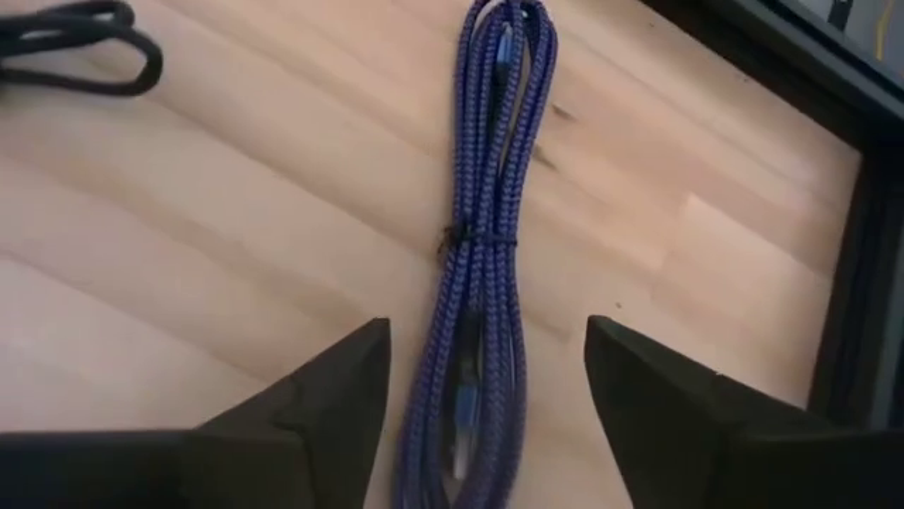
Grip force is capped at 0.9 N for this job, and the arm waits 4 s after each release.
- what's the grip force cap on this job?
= The grip force is capped at 0.9 N.
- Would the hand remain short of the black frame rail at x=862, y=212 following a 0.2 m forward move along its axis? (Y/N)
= N
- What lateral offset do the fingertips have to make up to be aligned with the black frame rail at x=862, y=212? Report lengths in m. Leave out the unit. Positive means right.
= 0.159
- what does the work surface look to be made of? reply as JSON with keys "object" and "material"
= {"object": "work surface", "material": "wood"}
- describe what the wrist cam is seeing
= A coiled blue-purple braided cord, tied around the middle with a thin black tie, lies on a light wooden surface between two black gripper fingers. Part of a black looped cord shows at the top left. A black frame corner runs along the right side.
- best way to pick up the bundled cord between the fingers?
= Grip gently across the middle, near the tie
